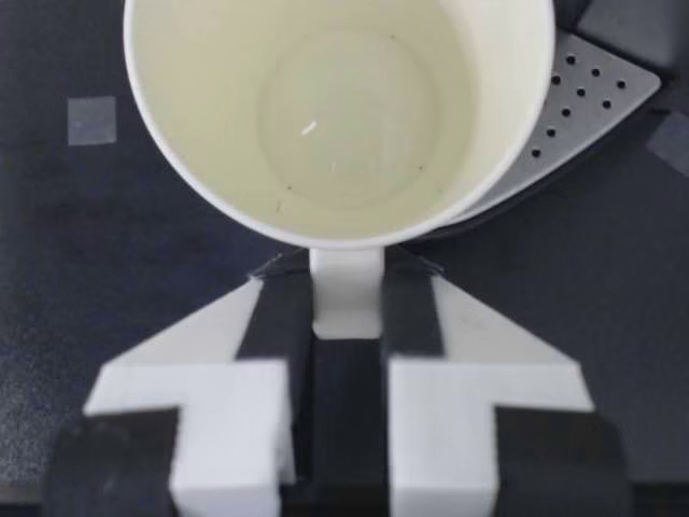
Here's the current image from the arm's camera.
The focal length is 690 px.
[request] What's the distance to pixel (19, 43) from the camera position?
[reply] About 10.7 inches
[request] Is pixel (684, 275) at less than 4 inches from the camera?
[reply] No
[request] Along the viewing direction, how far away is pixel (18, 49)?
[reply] About 10.7 inches
